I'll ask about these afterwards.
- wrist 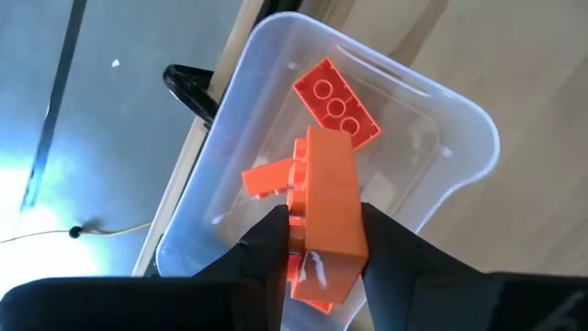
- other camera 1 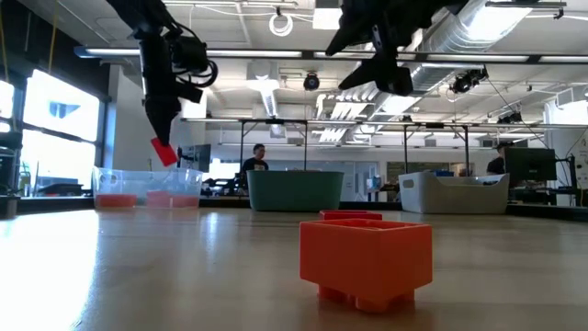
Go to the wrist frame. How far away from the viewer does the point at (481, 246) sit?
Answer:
Roughly 21.5 centimetres.
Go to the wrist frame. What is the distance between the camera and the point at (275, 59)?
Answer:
Roughly 23.1 centimetres.
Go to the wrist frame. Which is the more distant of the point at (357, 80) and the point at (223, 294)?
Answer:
The point at (357, 80).
